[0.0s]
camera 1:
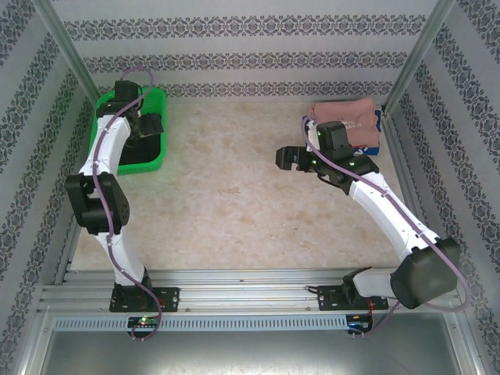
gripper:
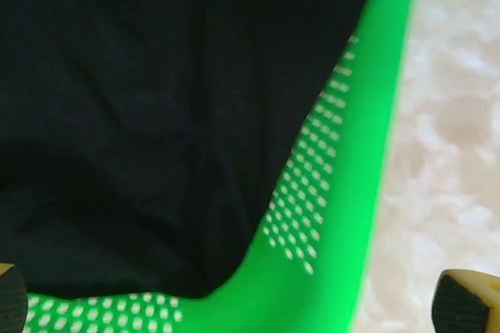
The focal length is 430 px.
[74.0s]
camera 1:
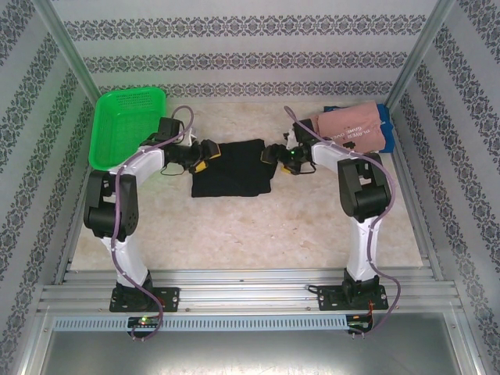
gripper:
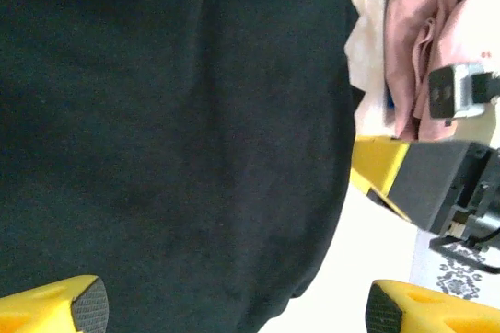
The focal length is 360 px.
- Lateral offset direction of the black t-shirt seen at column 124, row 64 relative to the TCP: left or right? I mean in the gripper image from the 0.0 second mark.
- To reach the black t-shirt seen at column 124, row 64, the hand has to go left.
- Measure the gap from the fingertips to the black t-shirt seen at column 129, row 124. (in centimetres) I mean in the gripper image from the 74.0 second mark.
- From the end effector fingertips to the black t-shirt seen at column 129, row 124 it is 10.4 cm.
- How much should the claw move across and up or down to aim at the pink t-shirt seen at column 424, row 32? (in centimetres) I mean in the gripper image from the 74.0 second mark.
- In the plane normal to the approach direction, the tool must move to align with the pink t-shirt seen at column 424, row 32 by 20.7 cm right and 2.8 cm up.
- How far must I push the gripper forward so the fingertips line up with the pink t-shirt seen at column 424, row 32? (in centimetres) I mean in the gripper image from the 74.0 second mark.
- Projected onto the approach axis, the distance from the fingertips to the pink t-shirt seen at column 424, row 32 comes to 35.3 cm.
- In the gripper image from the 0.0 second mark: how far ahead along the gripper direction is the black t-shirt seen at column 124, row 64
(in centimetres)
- In the gripper's forward direction, the gap from the tips to the black t-shirt seen at column 124, row 64 measures 13.5 cm.
